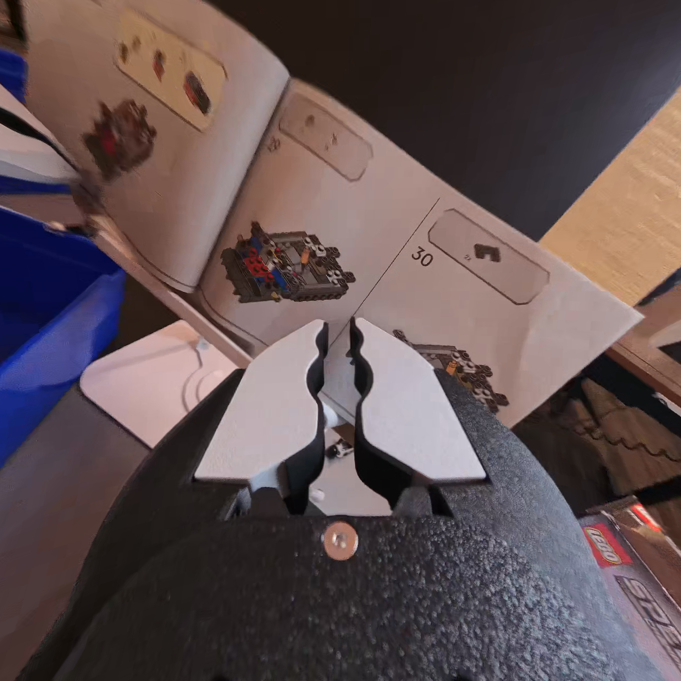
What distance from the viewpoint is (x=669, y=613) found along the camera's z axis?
215 mm

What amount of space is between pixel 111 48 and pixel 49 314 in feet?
0.855

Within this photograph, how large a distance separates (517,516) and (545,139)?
14.1 centimetres

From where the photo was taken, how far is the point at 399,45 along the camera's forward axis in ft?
0.404

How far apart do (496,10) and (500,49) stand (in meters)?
0.014

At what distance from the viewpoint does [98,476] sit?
227 mm

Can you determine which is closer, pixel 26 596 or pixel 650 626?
pixel 26 596

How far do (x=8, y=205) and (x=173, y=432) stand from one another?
515mm

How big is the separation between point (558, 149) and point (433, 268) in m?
0.067

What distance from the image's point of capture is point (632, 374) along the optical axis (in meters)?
1.255

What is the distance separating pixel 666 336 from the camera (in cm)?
297.8

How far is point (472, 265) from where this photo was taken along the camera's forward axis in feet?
0.407

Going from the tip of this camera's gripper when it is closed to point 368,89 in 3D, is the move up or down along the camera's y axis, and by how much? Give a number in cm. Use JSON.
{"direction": "up", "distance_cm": 10.5}

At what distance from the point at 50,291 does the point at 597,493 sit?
255.1cm

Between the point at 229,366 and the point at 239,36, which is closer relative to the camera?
the point at 239,36

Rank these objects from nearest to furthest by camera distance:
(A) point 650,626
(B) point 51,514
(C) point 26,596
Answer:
(C) point 26,596
(B) point 51,514
(A) point 650,626

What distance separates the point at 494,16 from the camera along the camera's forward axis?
0.113 m

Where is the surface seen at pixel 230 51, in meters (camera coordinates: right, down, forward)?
(-0.048, -0.126, 0.125)

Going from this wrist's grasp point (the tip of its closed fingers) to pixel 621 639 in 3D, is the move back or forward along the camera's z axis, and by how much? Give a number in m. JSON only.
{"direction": "back", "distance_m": 0.102}

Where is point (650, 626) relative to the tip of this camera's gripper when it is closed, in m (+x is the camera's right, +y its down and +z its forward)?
(0.244, 0.233, 0.080)

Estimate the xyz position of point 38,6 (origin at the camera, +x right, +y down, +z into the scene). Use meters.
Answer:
(-0.172, -0.191, 0.163)

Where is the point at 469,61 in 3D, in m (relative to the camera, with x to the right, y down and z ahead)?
(0.053, -0.115, 0.118)

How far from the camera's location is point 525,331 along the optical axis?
124 mm

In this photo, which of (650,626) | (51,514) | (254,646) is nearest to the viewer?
(254,646)

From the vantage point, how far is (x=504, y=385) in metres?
0.130

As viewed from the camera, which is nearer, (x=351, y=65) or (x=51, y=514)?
(x=351, y=65)

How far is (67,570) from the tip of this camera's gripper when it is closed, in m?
0.244
